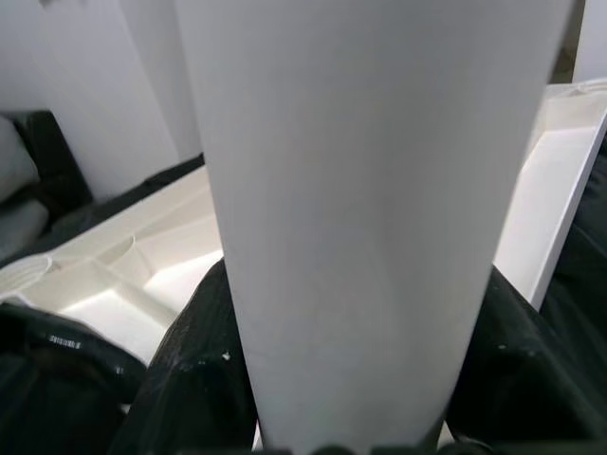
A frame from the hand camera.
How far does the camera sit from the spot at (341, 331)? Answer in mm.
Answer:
52 mm
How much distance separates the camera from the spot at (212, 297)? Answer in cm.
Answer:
6.8 cm
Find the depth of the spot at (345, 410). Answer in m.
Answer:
0.057 m
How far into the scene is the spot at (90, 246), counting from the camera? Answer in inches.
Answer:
13.7 in
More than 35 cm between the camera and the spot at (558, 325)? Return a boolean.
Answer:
false
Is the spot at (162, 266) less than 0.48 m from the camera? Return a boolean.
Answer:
true
